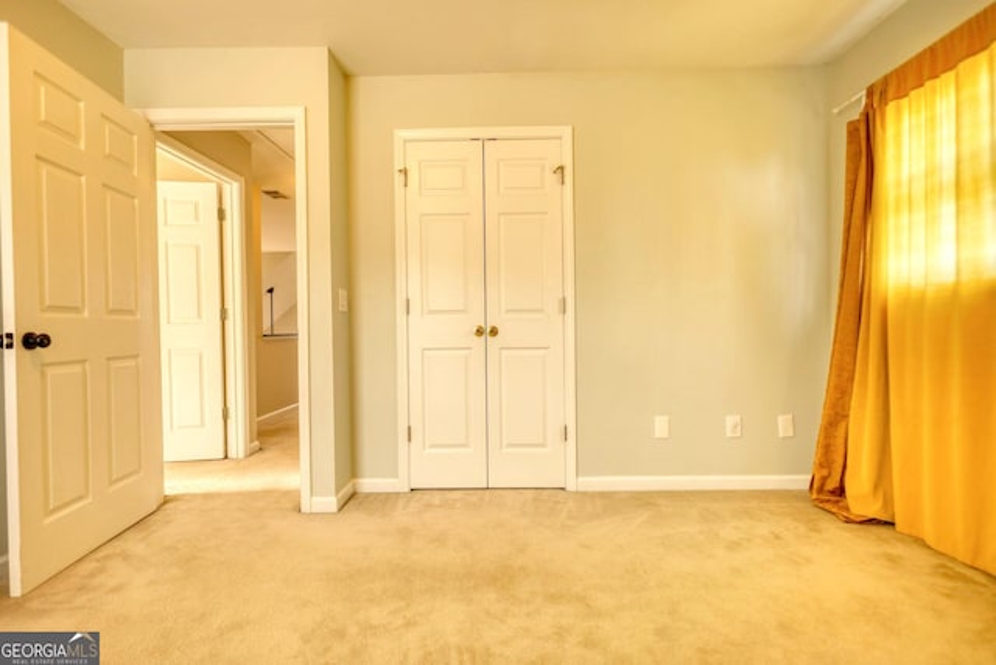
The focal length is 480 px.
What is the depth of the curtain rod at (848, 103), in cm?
251.8
